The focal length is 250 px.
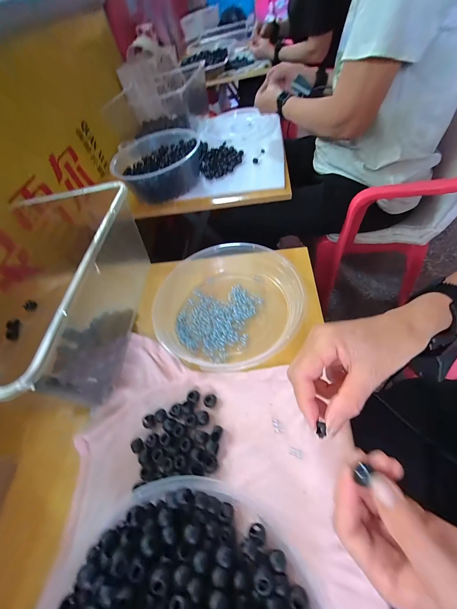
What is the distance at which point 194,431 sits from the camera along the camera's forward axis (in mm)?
278

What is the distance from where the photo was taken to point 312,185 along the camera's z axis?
0.647 meters

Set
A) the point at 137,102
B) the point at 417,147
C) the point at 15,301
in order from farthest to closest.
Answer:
the point at 137,102 > the point at 417,147 > the point at 15,301

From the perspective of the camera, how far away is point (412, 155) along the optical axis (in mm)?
535

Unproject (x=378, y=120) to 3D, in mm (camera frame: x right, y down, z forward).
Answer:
(305, -375, 505)

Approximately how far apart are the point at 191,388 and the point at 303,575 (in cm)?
18.9

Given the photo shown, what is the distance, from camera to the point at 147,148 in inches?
28.70

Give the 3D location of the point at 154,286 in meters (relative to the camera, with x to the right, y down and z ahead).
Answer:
(-0.126, -0.031, 0.423)

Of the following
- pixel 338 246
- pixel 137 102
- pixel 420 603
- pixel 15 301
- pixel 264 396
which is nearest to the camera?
pixel 420 603

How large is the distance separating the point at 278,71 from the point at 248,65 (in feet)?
1.964

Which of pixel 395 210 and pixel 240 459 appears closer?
pixel 240 459

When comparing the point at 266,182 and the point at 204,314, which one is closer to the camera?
the point at 204,314

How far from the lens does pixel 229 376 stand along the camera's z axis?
30.8 cm

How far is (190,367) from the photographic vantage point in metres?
0.319

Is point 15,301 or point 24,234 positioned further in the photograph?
point 24,234

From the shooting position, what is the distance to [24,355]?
1.354 feet

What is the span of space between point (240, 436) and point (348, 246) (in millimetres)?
607

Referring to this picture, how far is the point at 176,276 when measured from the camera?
0.422m

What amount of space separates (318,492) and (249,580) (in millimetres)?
87

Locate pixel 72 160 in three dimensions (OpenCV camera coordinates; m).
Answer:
(-0.440, -0.408, 0.703)

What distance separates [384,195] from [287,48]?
1018 mm

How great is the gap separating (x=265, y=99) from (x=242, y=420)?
80.0 centimetres

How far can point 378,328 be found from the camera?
0.715 feet
